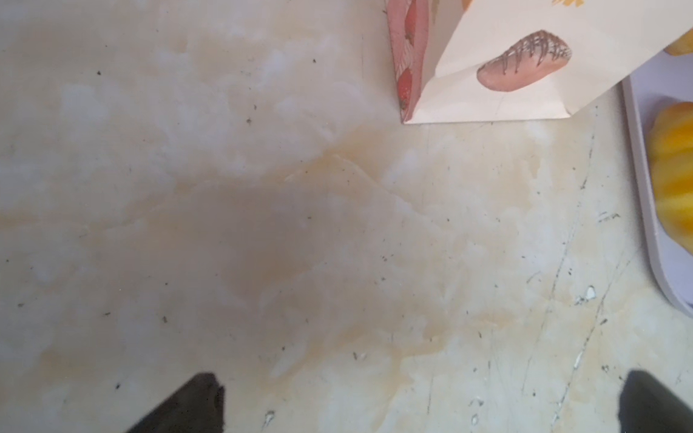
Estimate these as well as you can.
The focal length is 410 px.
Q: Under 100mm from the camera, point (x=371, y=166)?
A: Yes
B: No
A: B
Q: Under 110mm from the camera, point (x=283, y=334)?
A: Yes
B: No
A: B
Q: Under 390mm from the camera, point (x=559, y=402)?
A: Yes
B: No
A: A
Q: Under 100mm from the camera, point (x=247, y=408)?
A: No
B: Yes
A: A
